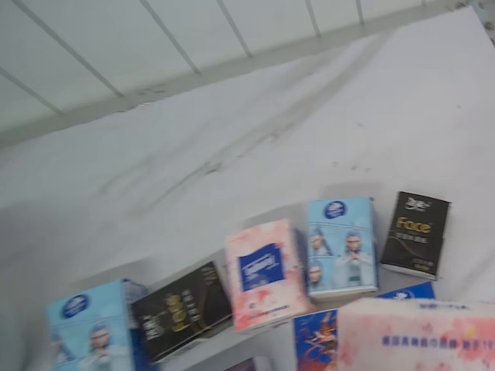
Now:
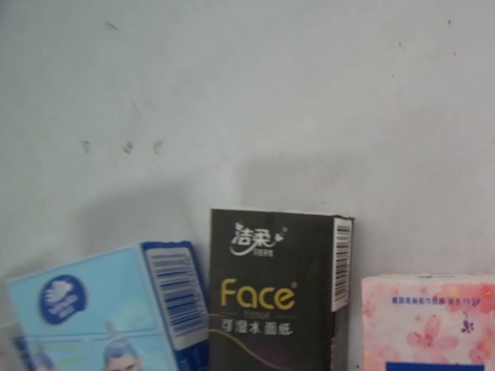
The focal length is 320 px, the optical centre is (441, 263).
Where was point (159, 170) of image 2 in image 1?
[367, 178]
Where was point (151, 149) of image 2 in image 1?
[365, 170]
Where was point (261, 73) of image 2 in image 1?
[420, 152]
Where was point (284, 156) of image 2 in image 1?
[423, 183]
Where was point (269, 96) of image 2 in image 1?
[422, 160]
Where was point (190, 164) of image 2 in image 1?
[381, 178]
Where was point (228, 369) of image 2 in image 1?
[392, 254]
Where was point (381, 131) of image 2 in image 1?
[466, 182]
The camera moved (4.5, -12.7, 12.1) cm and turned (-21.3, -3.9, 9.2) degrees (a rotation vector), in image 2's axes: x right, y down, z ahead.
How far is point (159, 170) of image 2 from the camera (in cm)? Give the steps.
Match in image 1: (367, 178)
Lens distortion: small, but non-square pixels can throw off triangulation
Depth ≈ 12.7 cm
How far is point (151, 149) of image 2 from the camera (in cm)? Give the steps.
Match in image 1: (365, 170)
Lens distortion: small, but non-square pixels can throw off triangulation
Depth ≈ 12.7 cm
